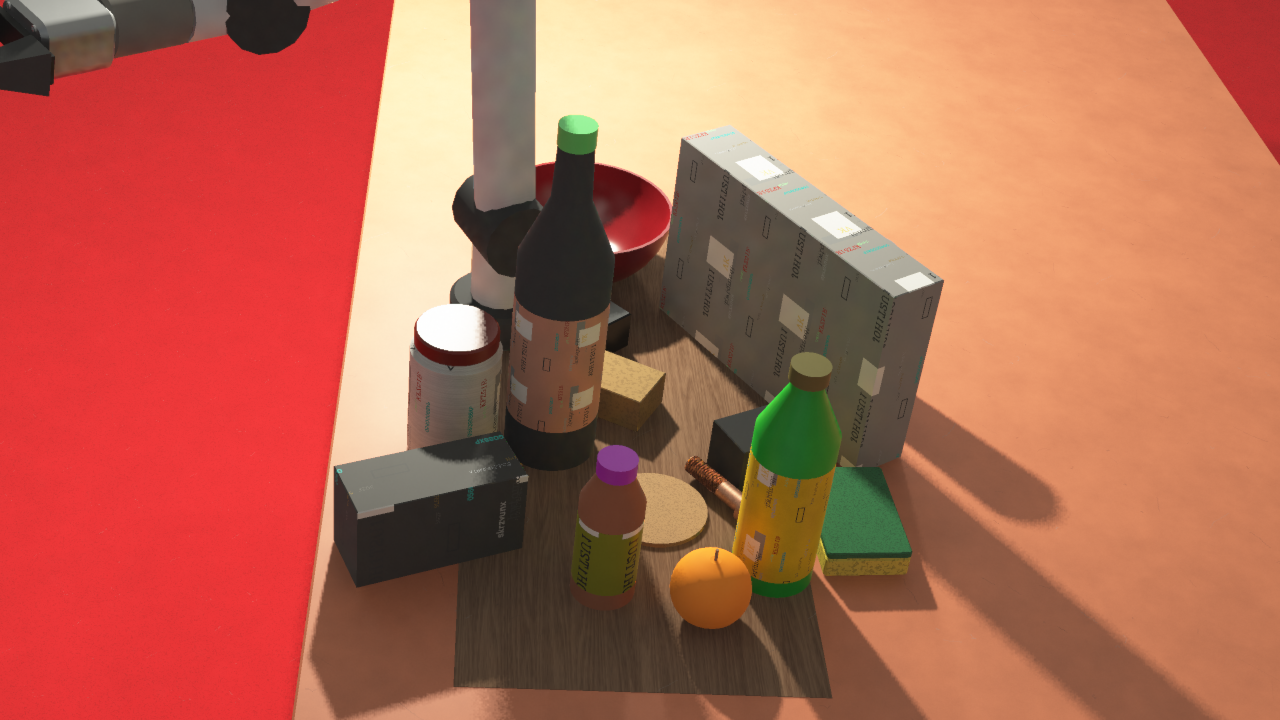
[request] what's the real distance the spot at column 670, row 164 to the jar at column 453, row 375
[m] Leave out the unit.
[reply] 0.58
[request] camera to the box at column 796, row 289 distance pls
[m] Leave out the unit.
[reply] 1.46
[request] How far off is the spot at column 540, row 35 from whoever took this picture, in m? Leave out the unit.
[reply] 2.08
